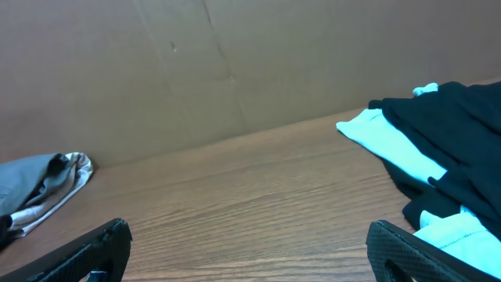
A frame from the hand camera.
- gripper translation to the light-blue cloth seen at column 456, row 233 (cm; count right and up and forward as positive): [19.4, -10.6, 10.7]
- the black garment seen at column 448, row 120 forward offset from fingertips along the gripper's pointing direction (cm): 31.0
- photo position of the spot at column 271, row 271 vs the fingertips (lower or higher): lower
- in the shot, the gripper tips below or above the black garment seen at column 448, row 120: below
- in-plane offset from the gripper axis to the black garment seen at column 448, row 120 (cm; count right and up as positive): [31.8, -6.7]
